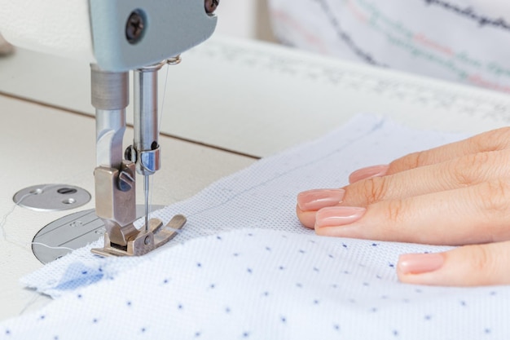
Operator: From the camera, how far is the machine screw at <134, 27>, in cm? Roughly is fine.
Robot: 37
Operator: How far apart are the sewing machine needle at <147, 200> and the round metal plate at <72, 234> in real space, point to point, in cm? Roughly is fine.
Robot: 4
